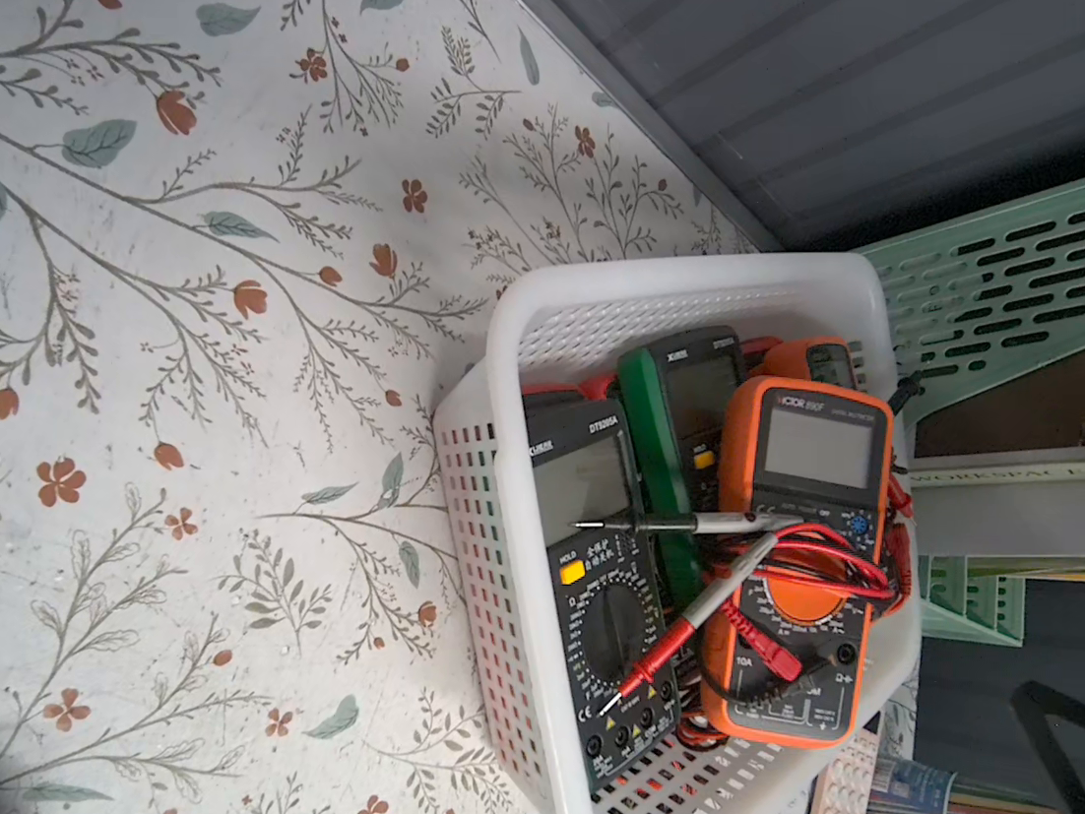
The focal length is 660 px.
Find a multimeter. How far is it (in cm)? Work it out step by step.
Position in the image: (579, 469)
Opposite edges: (571, 394), (635, 758)
Size in pixels = √((635 − 571)² + (758 − 394)²) = 370 px
Actual size ≈ 17.2 cm
Distance from the camera = focal length × actual size ÷ size in pixels = 660 × 17.2 ÷ 370 = 30.7 cm
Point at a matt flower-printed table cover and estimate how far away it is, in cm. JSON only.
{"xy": [28, 227], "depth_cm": 24.2}
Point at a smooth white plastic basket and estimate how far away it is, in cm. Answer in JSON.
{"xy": [684, 809], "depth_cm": 32.0}
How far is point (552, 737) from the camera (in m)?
0.248
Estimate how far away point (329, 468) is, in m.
0.311
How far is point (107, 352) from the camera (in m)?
0.257
